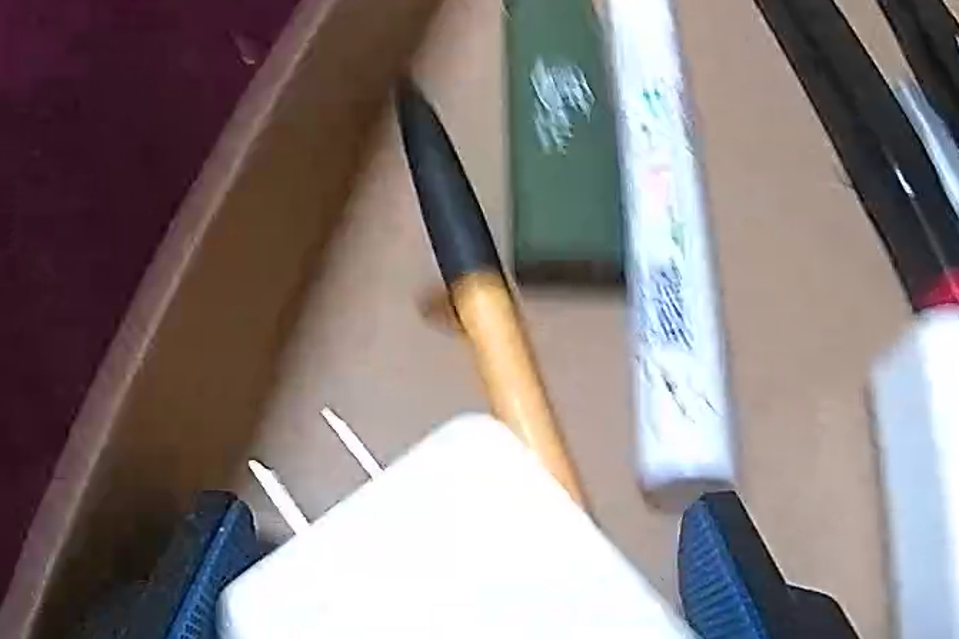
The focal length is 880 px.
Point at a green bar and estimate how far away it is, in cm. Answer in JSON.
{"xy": [559, 130], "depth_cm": 15.8}
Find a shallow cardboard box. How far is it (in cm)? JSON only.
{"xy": [227, 166], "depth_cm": 11.9}
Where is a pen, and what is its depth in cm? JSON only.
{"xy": [470, 266], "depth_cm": 14.4}
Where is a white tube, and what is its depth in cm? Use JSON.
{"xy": [671, 209], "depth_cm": 14.7}
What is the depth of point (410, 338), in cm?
14.4
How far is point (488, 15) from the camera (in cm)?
19.0
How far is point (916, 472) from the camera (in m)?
0.121
